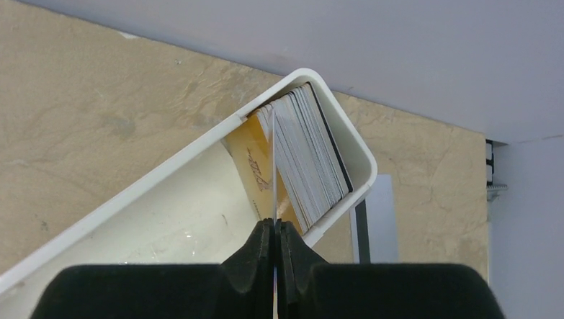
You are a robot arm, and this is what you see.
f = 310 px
What's the depth to the point at <99, 284> in cm? Spell it out.
Answer: three centimetres
What distance is the point at <448, 87> from the camera at in cm? Spell it out.
Answer: twenty-eight centimetres
Distance of the point at <84, 64> from the lens in cm? Spell it out.
Answer: twenty-two centimetres
Please report the distance between the lens and the point at <531, 196>. (Unit: cm) Spell it out.
Answer: forty centimetres
Could you estimate how far the point at <86, 124> is from the camera in cm? Spell it out.
Answer: twenty-one centimetres
